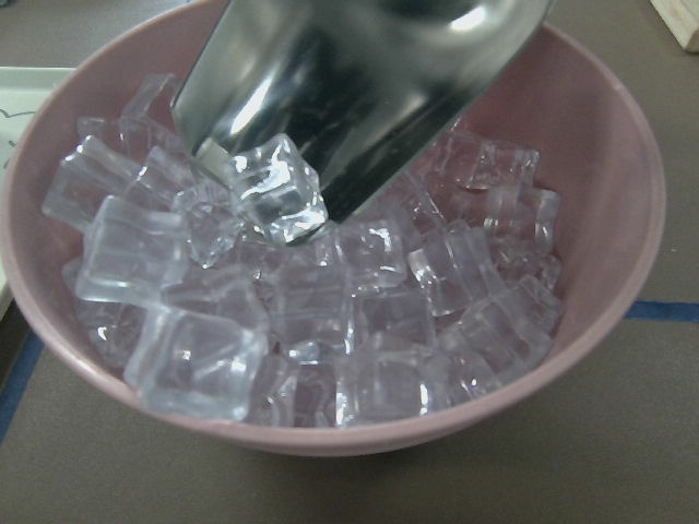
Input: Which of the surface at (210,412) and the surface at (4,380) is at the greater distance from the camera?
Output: The surface at (4,380).
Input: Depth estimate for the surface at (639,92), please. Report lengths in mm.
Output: ~318 mm.
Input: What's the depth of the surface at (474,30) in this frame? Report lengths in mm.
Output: ~158 mm.
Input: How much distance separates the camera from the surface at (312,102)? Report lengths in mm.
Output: ~162 mm.
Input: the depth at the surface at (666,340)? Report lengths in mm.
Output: ~221 mm.
